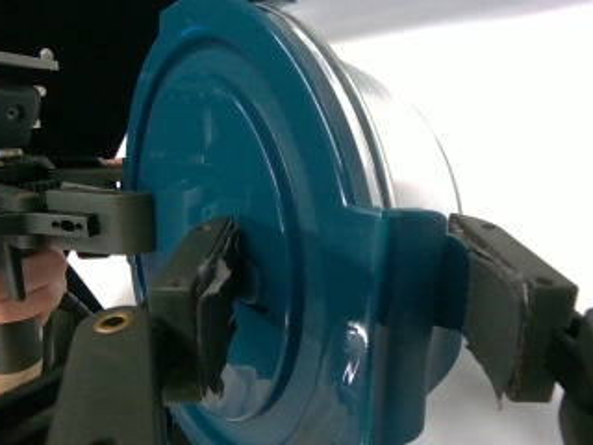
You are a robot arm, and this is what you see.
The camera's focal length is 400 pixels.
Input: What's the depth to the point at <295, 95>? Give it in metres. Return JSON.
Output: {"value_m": 0.085}
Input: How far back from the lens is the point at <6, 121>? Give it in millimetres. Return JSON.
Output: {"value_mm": 204}
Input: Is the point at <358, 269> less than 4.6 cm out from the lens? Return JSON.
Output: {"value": false}
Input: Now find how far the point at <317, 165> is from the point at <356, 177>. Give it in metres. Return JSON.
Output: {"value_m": 0.009}
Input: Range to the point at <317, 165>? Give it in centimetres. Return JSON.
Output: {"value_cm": 8.2}
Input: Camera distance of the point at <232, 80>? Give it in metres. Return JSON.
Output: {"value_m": 0.108}
